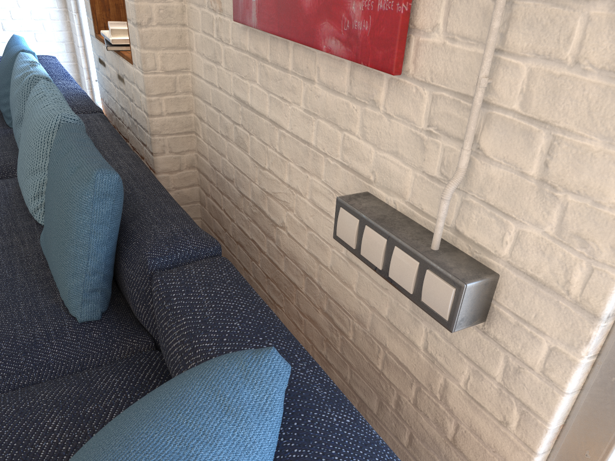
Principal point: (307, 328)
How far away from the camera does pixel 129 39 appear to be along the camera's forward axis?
1933 mm

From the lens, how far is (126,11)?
6.12 ft

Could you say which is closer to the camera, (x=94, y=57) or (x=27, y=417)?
(x=27, y=417)

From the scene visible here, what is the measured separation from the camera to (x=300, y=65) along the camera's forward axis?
1.27m

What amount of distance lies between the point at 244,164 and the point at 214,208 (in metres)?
0.41

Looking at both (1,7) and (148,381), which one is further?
(1,7)

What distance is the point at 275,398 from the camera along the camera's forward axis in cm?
86

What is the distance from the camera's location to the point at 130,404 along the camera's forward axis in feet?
3.96

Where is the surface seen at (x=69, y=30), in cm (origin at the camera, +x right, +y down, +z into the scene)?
(-181, -227, 399)

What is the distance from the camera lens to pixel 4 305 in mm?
1472

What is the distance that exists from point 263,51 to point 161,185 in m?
0.55

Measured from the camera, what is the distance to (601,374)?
31.8 inches

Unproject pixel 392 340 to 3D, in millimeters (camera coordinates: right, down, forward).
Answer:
(199, 28, 1226)

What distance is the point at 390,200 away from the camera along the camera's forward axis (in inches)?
43.3

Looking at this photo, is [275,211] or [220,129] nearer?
[275,211]

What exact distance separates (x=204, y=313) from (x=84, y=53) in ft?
12.2

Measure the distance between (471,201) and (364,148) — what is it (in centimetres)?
33

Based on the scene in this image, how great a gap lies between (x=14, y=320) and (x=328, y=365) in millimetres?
877

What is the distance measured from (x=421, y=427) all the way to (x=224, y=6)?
1337 millimetres

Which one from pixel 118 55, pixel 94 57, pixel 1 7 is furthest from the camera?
pixel 1 7

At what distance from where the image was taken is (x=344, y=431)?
2.88 feet

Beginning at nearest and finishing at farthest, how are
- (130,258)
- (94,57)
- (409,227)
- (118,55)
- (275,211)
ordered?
(409,227), (130,258), (275,211), (118,55), (94,57)

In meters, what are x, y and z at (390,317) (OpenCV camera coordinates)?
(0.19, -0.02, 1.21)
